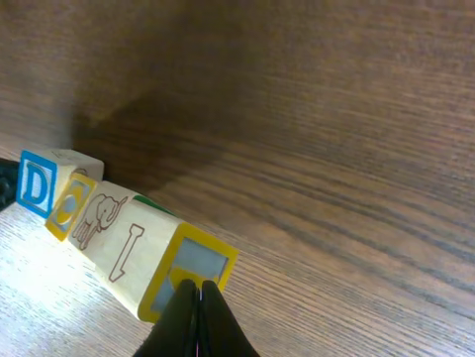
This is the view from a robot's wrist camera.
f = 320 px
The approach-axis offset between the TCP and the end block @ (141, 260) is 0.6 cm.
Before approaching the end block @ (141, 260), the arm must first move 1.6 cm to the left and 0.8 cm up.
